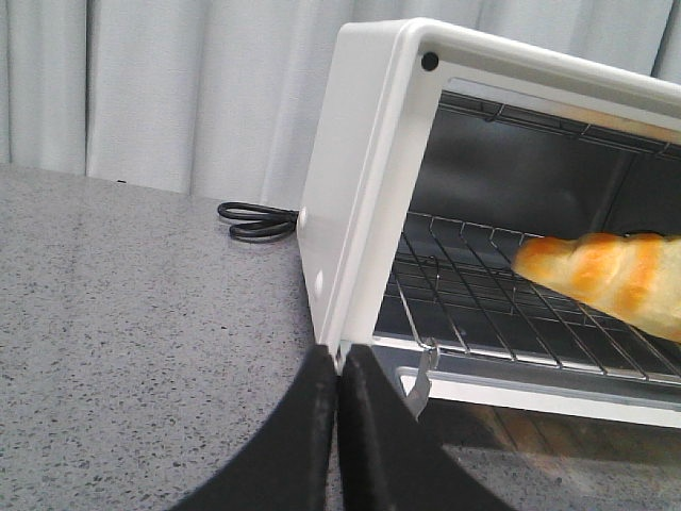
From the camera's point of view, is pixel (584, 51) or pixel (181, 245) farther away?
Pixel (584, 51).
From the camera's point of view, is pixel (601, 279) or pixel (78, 474) farther away?
Pixel (601, 279).
From the camera's point of view, is pixel (215, 489) or pixel (47, 324) farther away?
Pixel (47, 324).
What's the length of the vector from pixel (78, 474) to pixel (601, 279)?
27.2 centimetres.
